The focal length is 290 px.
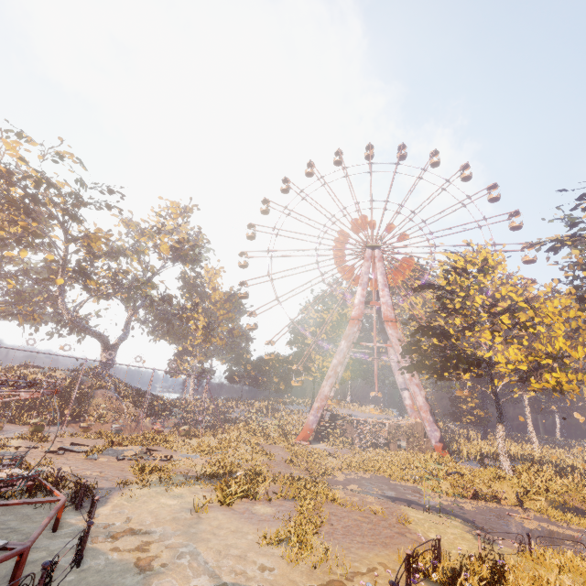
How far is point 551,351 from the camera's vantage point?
21.9 m

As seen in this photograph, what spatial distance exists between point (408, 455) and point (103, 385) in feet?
121

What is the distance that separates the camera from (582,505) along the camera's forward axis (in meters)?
18.4

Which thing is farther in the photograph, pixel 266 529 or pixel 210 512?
pixel 210 512

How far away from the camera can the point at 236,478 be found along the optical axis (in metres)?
15.9

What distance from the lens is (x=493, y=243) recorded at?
41.5 meters

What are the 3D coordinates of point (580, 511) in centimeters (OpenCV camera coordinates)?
(1766, 1344, 1803)

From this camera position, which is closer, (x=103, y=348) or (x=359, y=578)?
(x=359, y=578)

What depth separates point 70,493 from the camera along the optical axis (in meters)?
11.3

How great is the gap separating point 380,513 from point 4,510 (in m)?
13.9

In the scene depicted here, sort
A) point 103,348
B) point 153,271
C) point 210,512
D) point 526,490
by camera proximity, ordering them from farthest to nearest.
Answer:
point 103,348 > point 153,271 > point 526,490 > point 210,512

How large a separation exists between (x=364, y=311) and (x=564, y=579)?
3639 cm

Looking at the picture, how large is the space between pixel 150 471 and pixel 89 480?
11.0 feet

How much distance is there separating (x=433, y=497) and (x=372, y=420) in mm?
16569

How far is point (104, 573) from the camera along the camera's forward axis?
287 inches

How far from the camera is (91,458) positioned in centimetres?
1753

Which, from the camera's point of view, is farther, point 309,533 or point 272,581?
point 309,533

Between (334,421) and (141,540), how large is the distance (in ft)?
97.5

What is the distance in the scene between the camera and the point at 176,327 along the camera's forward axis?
2203 inches

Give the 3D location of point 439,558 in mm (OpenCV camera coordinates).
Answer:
(4490, 8149, 9008)

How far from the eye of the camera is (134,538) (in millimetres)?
9055

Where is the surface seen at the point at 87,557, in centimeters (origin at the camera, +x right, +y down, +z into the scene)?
(-551, 709, 786)

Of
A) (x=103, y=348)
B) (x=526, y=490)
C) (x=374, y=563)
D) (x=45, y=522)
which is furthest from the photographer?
(x=103, y=348)
